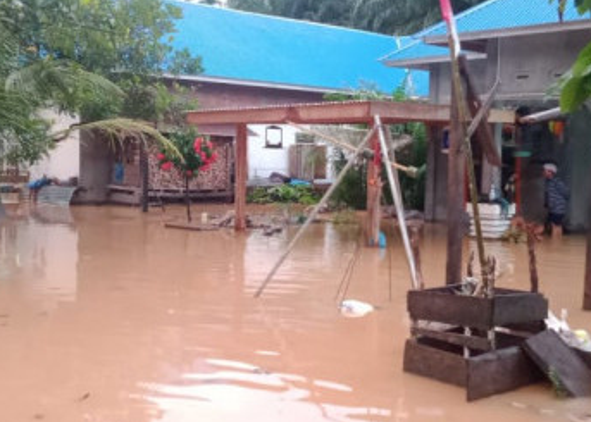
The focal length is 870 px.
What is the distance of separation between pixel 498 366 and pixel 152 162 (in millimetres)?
17195

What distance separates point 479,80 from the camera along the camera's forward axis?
51.9 ft

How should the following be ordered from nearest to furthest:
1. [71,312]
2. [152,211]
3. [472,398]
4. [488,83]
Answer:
[472,398] < [71,312] < [488,83] < [152,211]

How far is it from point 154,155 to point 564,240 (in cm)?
1064

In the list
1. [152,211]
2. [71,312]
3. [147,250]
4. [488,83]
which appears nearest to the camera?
[71,312]

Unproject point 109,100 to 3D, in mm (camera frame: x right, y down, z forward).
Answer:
(-3005, -1779, 13836)

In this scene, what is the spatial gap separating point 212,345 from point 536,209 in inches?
454

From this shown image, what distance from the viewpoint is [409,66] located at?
1693 centimetres

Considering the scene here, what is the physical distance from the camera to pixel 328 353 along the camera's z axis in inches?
270

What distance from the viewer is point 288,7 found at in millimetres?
39860

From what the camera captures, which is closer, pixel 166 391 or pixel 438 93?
pixel 166 391

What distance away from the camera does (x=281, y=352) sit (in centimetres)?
690

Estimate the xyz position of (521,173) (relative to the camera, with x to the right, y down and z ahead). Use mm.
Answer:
(4389, -749, 17209)

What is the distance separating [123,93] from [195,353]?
8001 mm

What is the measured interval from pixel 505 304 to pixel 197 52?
1766 cm

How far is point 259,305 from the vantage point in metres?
8.82

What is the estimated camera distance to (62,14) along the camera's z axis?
31.0 ft

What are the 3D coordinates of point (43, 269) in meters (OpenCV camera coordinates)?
(-3.20, 0.74, 10.93)

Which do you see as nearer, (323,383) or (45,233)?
(323,383)

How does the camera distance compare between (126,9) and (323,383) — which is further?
(126,9)

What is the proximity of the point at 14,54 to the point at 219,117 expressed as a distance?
16.9 feet

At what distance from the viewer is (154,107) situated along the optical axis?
1554 cm

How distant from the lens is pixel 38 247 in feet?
43.5
